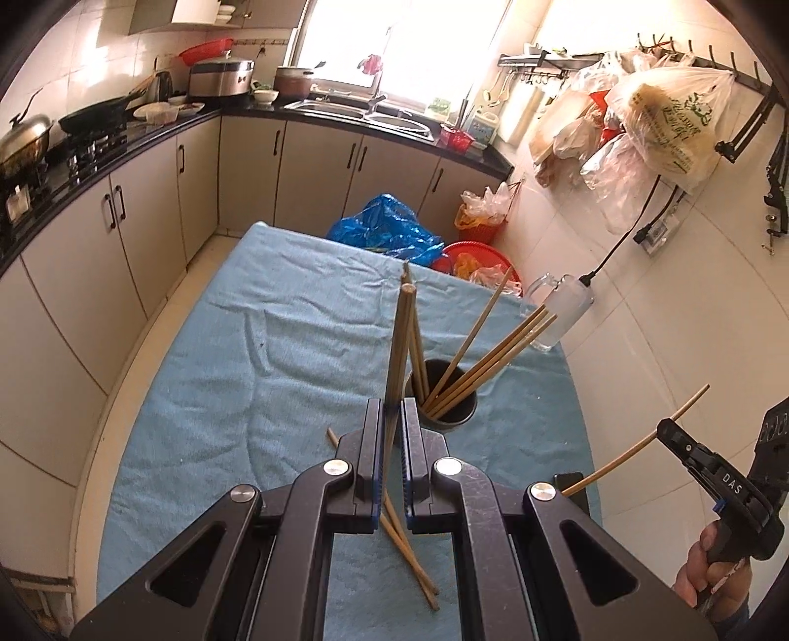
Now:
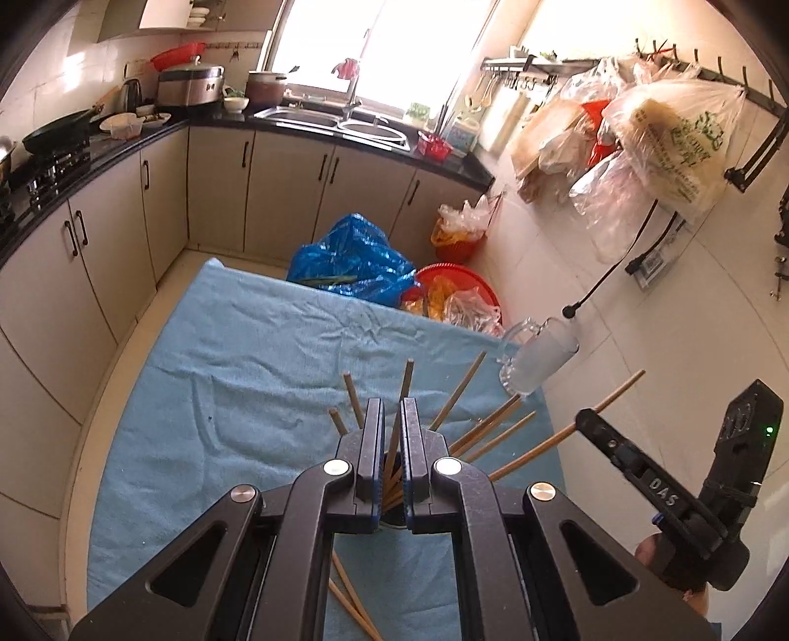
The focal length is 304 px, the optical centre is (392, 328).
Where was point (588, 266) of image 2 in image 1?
[600, 239]
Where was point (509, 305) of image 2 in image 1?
[529, 282]
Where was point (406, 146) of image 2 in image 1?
[429, 137]
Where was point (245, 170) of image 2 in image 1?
[276, 158]
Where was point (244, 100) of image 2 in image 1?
[274, 92]
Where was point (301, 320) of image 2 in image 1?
[345, 271]
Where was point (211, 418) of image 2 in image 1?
[263, 344]
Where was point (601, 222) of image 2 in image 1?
[610, 196]
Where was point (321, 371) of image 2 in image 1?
[365, 311]
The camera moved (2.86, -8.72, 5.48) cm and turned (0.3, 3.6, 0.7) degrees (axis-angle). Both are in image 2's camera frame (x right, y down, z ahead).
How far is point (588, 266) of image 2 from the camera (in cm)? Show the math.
Same point in image 1: (600, 239)
Lens distortion: too large to triangulate
Estimated depth ≈ 64.3 cm
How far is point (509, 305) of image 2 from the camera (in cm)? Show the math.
Same point in image 1: (529, 282)
Lens distortion: too large to triangulate
Estimated depth ≈ 96.8 cm
